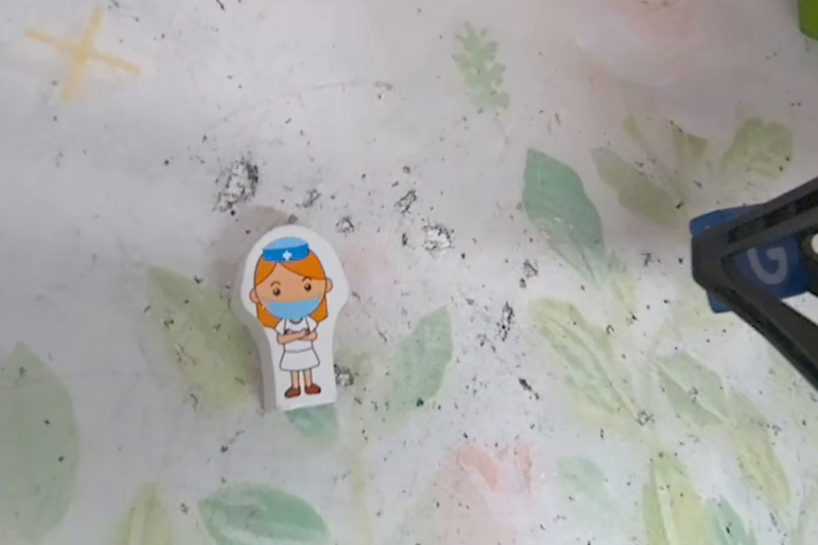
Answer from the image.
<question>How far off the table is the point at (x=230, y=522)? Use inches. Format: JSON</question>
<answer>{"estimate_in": 0.0}</answer>
